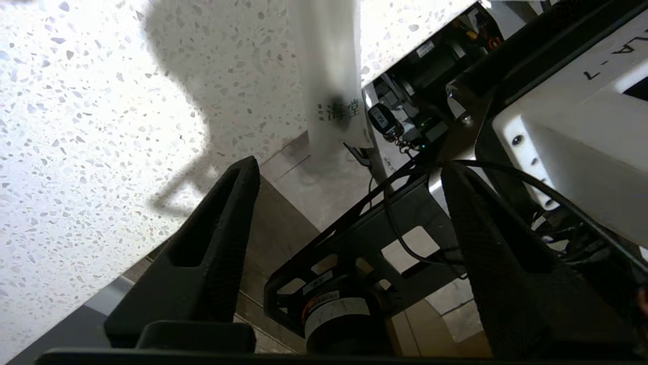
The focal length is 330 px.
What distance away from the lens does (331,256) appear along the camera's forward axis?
0.349 meters

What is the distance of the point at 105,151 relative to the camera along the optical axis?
188mm

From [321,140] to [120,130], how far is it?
0.370ft

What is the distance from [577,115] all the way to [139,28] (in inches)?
11.55

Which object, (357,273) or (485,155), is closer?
(485,155)

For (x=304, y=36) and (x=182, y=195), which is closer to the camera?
(x=304, y=36)

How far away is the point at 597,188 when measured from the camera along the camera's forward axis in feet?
0.831

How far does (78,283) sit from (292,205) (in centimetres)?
107.4

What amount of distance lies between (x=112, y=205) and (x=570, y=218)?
43.3 centimetres

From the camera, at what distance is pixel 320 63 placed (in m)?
0.164

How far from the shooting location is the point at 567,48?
0.987 feet

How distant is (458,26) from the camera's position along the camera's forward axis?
0.827 m

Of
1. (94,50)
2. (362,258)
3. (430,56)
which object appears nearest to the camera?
(94,50)

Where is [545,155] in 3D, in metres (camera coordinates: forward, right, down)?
(0.294, 0.199, -0.026)

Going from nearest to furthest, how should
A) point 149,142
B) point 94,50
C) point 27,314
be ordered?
point 94,50 < point 149,142 < point 27,314

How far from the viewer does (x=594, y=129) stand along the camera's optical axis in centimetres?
22.9

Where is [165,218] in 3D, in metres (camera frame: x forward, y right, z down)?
(0.217, -0.105, 0.023)

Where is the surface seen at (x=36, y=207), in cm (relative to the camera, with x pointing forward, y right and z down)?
(20.2, -17.8, 1.4)

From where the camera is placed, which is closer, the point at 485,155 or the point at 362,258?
the point at 485,155

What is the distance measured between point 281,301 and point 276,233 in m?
0.686

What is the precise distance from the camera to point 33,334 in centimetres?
25.9

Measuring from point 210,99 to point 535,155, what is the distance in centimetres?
29.2

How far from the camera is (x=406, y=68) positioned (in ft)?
2.808
